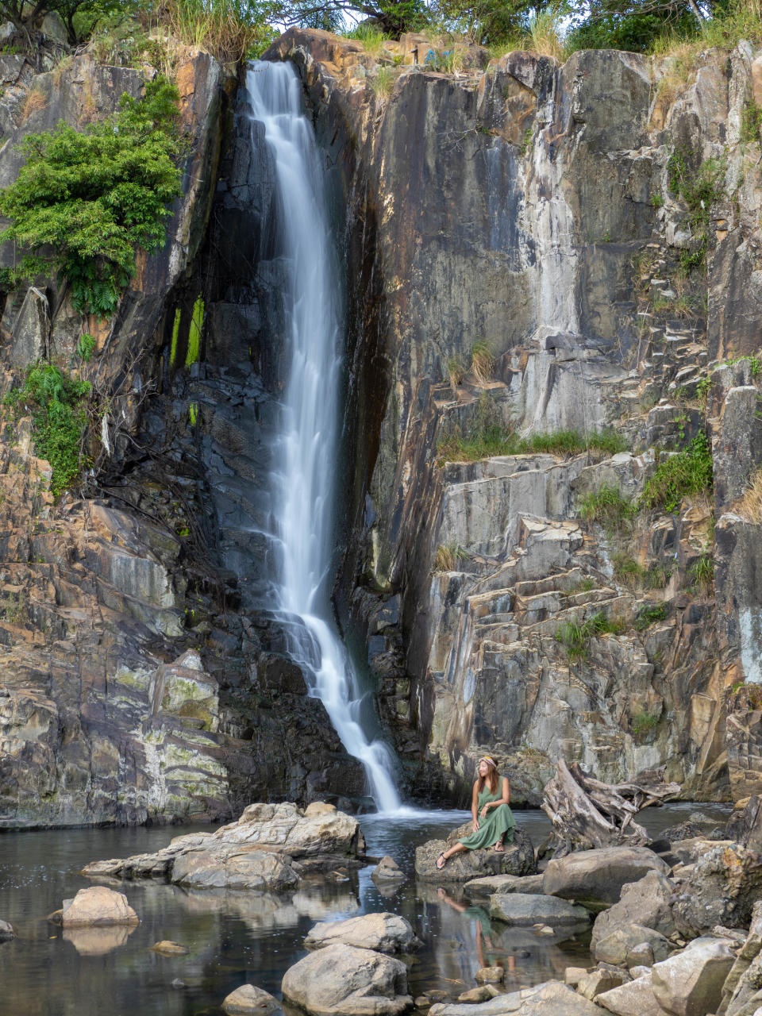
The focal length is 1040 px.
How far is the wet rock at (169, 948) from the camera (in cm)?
893.4
